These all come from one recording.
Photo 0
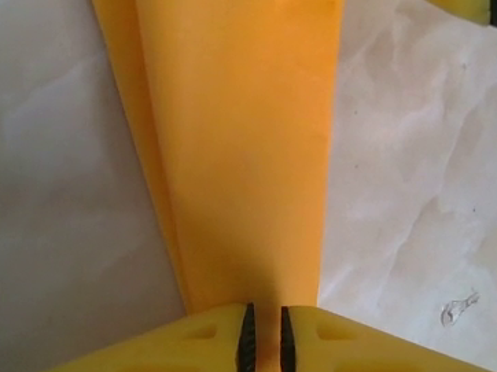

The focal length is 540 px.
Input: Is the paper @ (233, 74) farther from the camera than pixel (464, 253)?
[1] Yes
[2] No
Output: 2
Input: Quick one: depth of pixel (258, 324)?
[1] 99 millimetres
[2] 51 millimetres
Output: 1
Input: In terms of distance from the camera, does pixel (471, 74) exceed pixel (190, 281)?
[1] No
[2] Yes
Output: 2
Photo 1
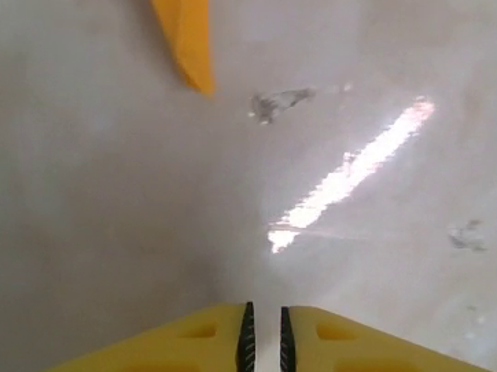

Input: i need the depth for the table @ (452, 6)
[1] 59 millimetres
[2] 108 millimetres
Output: 2
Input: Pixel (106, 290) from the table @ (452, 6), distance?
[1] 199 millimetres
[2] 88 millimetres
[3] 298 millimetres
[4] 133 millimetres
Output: 2
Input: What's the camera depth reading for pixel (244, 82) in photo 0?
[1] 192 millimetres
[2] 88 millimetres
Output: 2
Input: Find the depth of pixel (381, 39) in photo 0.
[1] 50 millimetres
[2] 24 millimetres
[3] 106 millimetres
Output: 3
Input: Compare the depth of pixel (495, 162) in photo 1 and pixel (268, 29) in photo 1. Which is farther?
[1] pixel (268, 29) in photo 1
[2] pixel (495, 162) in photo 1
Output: 2
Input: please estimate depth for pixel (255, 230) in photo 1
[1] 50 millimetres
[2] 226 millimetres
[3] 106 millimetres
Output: 3
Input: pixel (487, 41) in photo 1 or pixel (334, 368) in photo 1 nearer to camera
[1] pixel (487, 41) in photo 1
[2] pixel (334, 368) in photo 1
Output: 2
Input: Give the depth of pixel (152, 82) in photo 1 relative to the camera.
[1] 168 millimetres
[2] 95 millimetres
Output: 2
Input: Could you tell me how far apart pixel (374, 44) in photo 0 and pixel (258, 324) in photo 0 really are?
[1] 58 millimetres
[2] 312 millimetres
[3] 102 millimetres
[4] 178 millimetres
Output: 1
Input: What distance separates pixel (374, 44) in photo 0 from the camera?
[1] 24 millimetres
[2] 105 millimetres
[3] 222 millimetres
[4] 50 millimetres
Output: 2
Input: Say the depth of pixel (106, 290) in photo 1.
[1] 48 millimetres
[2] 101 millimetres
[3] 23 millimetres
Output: 2
